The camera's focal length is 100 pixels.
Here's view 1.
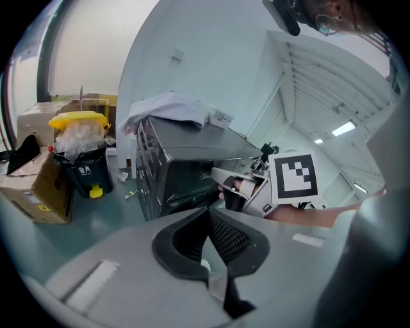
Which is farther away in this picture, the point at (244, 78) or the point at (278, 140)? The point at (278, 140).
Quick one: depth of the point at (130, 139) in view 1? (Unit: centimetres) 79 centimetres.
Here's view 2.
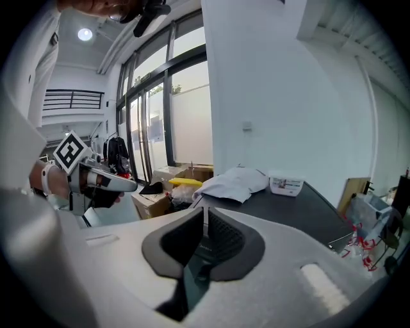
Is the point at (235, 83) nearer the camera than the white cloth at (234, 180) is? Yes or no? No.
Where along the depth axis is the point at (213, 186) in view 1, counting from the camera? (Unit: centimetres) 28 centimetres.
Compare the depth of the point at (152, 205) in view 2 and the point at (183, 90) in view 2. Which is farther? The point at (183, 90) in view 2.
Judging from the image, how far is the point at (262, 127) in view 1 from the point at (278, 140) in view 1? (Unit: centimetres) 268 centimetres.
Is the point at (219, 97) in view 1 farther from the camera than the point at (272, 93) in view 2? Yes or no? Yes.
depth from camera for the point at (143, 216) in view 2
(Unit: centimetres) 104 centimetres.
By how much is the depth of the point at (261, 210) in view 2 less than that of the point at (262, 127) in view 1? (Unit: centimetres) 233 centimetres.
